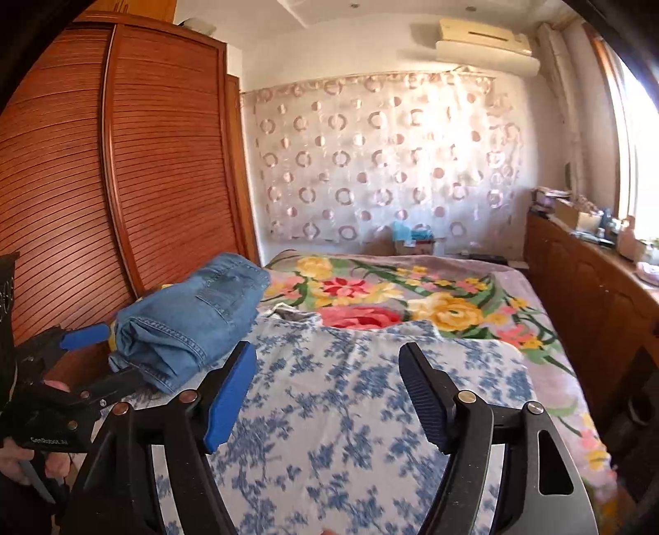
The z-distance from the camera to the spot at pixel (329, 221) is 83 in.
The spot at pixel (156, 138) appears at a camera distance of 29 in.
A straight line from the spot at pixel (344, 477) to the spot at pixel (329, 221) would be 80 in long.
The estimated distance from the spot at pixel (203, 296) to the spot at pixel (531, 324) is 42 in.
